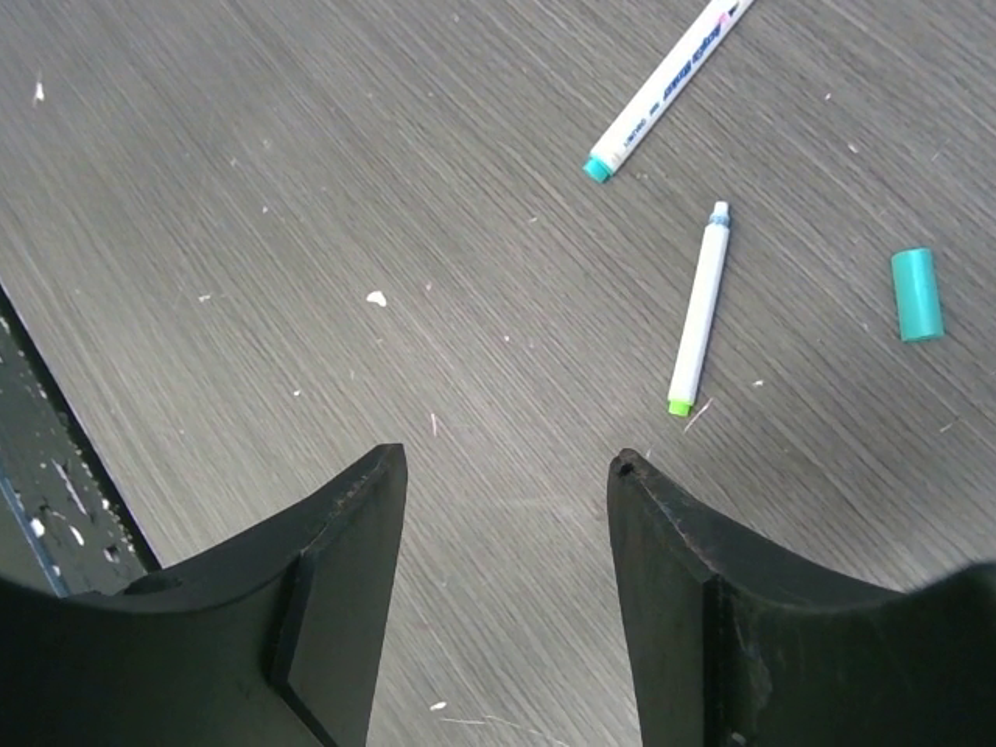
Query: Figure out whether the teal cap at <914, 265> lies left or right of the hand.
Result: The teal cap at <914, 265> is positioned to the gripper's right.
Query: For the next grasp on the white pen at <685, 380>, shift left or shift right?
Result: To center on the white pen at <685, 380>, the arm must translate right.
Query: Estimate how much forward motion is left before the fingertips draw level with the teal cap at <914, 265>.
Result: The teal cap at <914, 265> lies ahead of the gripper tips, along the gripper axis, by 3.6 inches.
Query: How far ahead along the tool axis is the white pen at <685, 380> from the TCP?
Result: In the gripper's forward direction, the gap from the tips to the white pen at <685, 380> measures 3.2 inches.
